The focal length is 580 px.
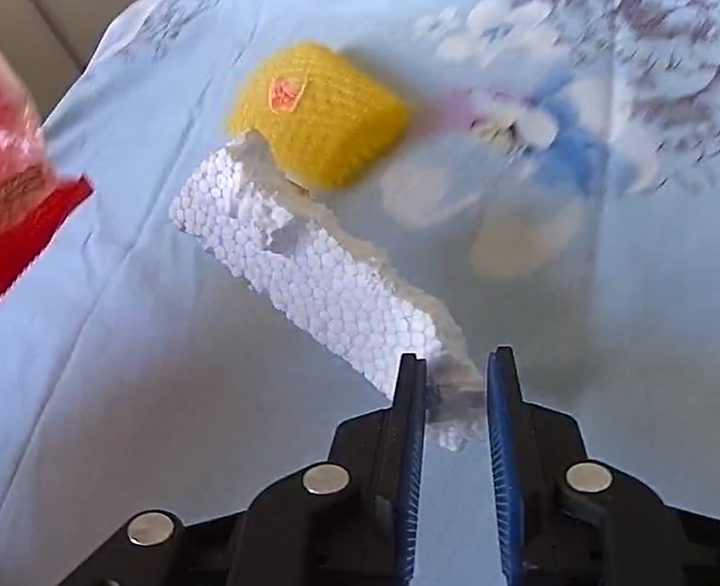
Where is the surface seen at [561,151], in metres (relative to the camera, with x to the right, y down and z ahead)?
(0.070, -0.049, 0.188)

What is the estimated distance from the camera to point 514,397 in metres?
0.104

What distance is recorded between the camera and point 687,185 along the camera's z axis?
0.532ft

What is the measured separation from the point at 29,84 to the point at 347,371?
874 millimetres

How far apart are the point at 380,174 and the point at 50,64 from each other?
0.797 meters

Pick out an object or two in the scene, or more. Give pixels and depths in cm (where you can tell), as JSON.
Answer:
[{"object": "yellow foam net", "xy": [318, 114]}, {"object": "white foam strip", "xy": [302, 260], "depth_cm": 14.2}]

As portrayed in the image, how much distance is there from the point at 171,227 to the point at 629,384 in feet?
0.636

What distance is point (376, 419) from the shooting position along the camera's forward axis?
9.9 centimetres

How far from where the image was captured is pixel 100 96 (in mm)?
332

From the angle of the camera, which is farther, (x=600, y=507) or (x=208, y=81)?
(x=208, y=81)

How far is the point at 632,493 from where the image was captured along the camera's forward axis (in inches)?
2.91

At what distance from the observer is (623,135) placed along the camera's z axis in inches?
7.13

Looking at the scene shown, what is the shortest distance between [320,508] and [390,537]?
0.42 inches

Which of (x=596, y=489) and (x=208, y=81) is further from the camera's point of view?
(x=208, y=81)

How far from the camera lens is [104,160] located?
29.8 cm

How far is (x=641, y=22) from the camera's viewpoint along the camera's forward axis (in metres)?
0.202

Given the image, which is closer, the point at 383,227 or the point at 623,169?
the point at 623,169

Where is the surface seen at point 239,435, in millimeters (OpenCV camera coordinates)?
(-40, 46, 180)
